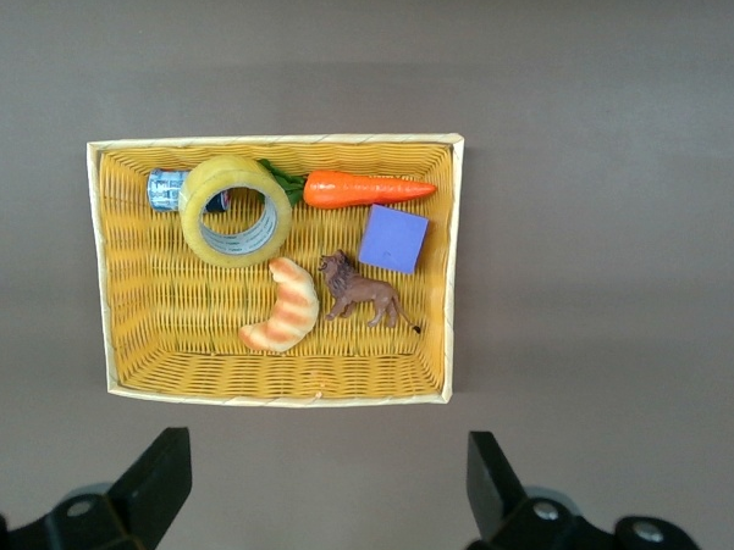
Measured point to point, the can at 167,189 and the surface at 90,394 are 0.297 m apart.
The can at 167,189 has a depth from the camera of 0.500 m.
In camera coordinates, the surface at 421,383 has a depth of 0.538 m.
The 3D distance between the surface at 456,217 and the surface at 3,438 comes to 0.638 m.
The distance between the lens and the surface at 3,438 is 0.607 m.
